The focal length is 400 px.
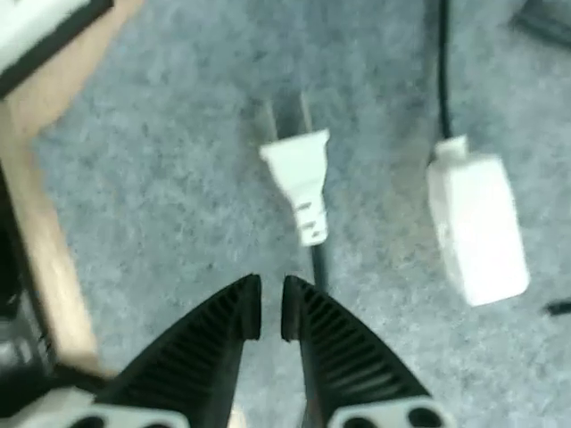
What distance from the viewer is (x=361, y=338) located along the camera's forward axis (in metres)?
0.098

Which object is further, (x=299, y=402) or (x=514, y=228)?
(x=299, y=402)

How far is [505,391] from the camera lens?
0.186 meters

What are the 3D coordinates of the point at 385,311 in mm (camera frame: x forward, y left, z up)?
(169, -38, -41)

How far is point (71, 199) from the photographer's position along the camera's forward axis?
0.144 m

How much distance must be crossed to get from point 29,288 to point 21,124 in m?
0.062

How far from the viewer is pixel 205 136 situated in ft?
0.463

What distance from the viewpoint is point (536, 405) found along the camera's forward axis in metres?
0.190

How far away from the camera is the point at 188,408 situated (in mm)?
78

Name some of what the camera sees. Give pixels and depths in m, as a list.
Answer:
- white two-prong plug [299,178]: 0.139 m
- white socket block [477,227]: 0.130 m

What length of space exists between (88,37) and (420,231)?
13.5 cm

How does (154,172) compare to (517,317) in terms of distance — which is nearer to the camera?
(154,172)

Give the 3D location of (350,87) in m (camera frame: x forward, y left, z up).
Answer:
(0.140, -0.019, 0.044)

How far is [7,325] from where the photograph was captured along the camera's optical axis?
6.10 inches

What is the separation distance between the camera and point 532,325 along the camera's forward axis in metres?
0.177

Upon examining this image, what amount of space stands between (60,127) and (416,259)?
0.457 ft

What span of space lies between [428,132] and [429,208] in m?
0.029
